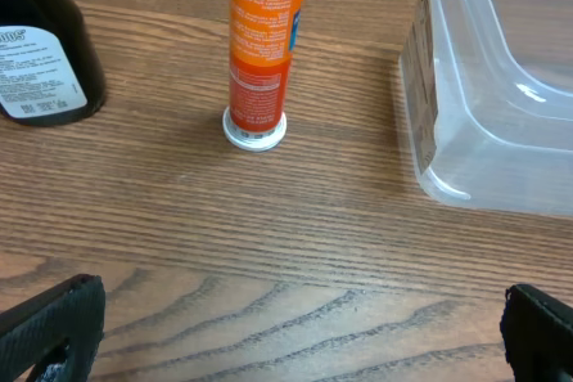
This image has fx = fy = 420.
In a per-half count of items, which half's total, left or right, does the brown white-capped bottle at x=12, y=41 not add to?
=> right
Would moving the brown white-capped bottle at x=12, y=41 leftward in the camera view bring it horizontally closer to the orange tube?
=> no
